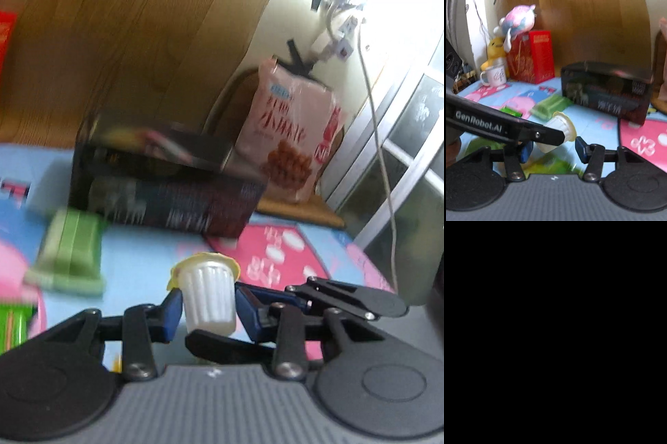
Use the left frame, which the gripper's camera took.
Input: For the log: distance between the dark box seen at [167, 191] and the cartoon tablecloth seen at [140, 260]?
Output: about 6.9 centimeters
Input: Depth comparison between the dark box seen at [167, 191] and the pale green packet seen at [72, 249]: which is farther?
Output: the dark box
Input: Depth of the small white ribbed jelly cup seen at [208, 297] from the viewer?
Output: about 13.7 centimeters
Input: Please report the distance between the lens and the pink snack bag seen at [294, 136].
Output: about 42.0 centimeters
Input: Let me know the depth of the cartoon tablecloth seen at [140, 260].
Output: about 22.0 centimeters
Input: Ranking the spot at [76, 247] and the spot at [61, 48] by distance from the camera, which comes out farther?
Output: the spot at [61, 48]
